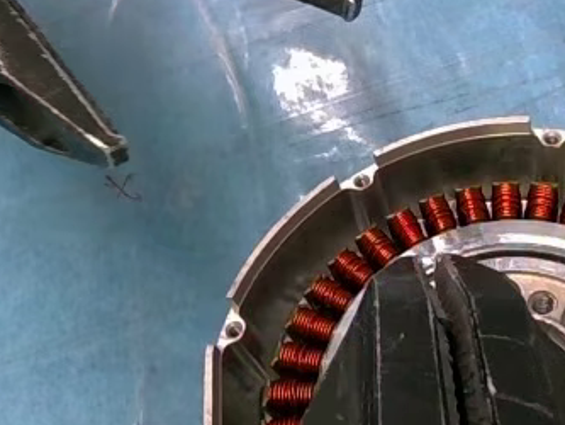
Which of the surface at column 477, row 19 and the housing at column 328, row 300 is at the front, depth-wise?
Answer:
the housing at column 328, row 300
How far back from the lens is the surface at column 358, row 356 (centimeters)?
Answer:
7.1 cm
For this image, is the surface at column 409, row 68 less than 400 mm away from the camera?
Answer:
yes
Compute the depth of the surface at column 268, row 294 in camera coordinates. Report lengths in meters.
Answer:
0.115 m
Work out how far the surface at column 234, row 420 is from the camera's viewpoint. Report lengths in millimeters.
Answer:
107 mm
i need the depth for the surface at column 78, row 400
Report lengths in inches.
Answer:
5.6 in
